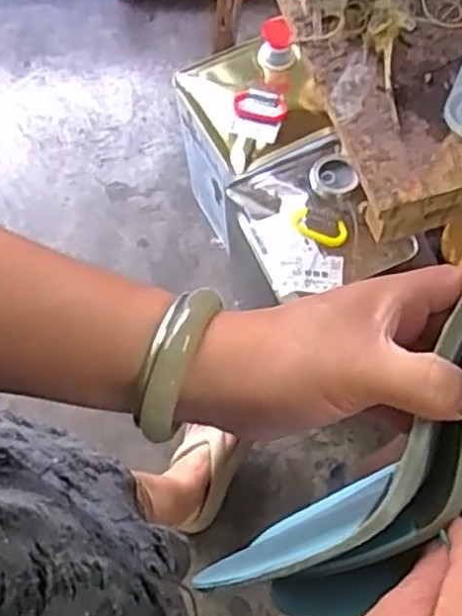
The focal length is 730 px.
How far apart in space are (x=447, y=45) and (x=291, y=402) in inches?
26.97

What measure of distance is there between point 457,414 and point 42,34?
1.746 m

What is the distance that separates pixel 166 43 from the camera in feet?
5.672

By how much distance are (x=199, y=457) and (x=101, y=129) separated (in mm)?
812

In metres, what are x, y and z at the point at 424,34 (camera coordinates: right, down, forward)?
(0.225, -0.316, 0.844)

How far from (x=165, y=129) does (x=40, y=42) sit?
0.406 m

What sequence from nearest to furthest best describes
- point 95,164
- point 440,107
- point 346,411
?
point 346,411
point 440,107
point 95,164

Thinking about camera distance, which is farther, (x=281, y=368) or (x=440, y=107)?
(x=440, y=107)

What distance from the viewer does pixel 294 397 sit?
283 millimetres

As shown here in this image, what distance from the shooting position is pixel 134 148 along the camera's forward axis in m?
1.640

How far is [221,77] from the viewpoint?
128.0cm

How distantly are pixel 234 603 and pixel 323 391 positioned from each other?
42.84 inches

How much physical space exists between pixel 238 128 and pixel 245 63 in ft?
0.472

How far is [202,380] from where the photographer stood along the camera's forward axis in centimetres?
29.5

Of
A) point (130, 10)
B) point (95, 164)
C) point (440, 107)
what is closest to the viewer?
point (440, 107)

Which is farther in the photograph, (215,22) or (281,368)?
(215,22)

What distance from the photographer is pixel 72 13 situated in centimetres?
179.5

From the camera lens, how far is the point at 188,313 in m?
0.305

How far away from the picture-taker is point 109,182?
1.616m

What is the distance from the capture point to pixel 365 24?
0.847 meters

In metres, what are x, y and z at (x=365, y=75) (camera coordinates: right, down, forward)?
(0.152, -0.261, 0.825)

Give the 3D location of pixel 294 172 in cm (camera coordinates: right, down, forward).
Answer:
(10.3, -21.8, 118.3)

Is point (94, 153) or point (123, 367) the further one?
point (94, 153)
